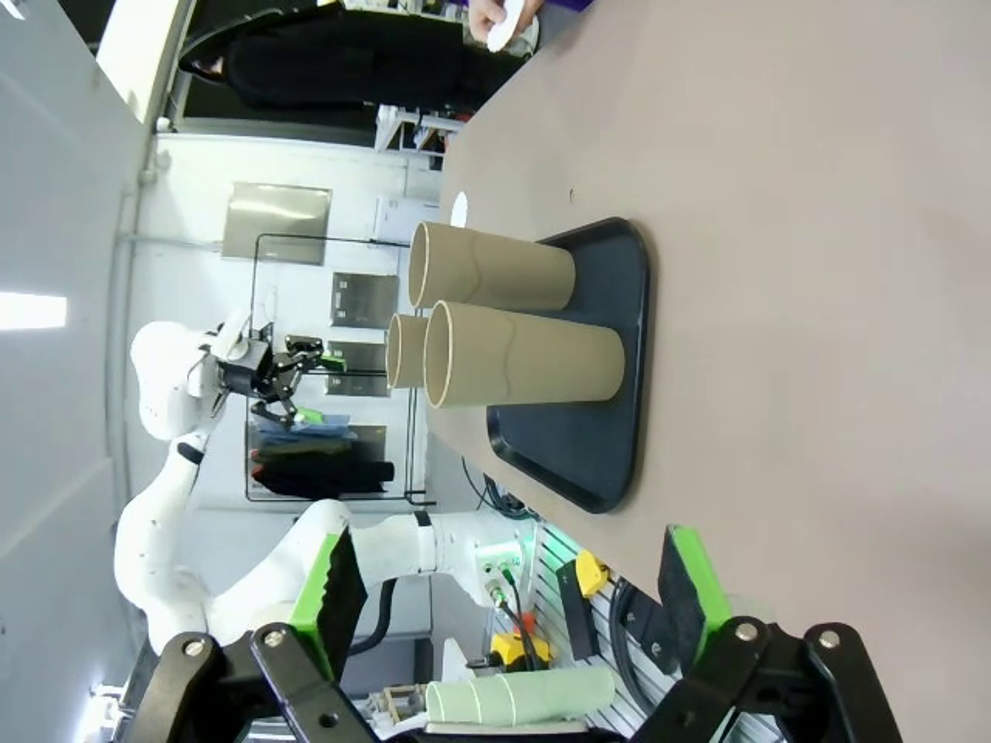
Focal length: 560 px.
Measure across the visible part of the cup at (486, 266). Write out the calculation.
Actual size ≈ 16.5 cm
Edges: (411, 264), (575, 270)
Apparent size = sqrt((575 - 411)^2 + (270 - 264)^2) = 164 px
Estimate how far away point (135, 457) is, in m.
3.70
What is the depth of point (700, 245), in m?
0.39
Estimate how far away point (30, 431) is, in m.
2.25
